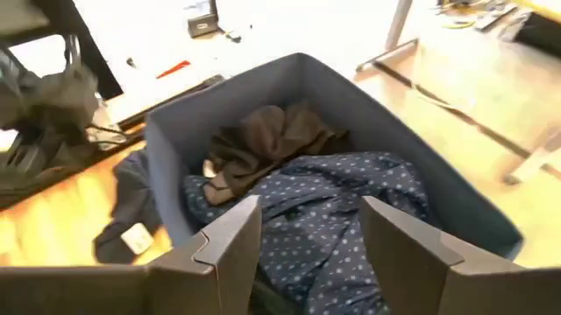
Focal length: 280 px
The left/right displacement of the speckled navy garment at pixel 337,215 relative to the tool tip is 4.8 cm to the right.
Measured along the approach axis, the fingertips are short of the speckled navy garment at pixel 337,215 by 17.7 cm.
